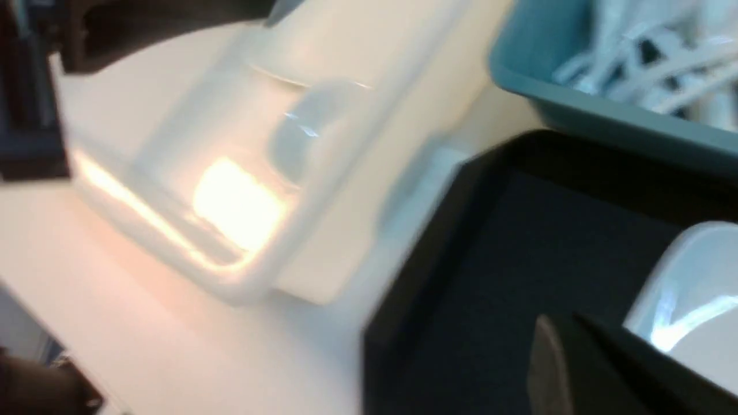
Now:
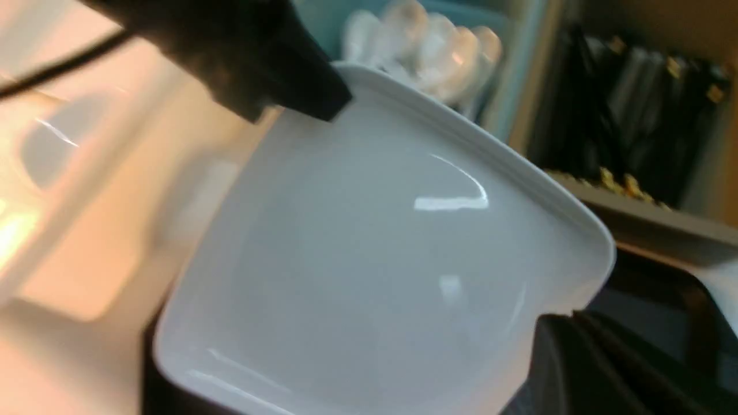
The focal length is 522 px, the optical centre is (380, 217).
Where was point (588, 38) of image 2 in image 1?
out of view
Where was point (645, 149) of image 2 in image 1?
out of view
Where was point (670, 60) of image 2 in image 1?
out of view
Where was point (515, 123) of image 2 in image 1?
out of view
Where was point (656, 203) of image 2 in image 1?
out of view
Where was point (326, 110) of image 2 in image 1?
moved
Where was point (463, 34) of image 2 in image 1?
out of view
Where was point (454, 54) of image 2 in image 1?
out of view
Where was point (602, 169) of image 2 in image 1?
out of view
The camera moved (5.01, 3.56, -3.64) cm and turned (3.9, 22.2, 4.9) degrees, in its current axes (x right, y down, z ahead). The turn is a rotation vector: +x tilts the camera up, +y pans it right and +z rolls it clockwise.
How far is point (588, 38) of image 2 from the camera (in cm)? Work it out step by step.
Same point in image 1: out of view, so can't triangulate
Estimated depth ≈ 57.8 cm
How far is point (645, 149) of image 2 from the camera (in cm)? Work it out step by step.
Same point in image 1: out of view, so can't triangulate
Estimated depth ≈ 50.4 cm
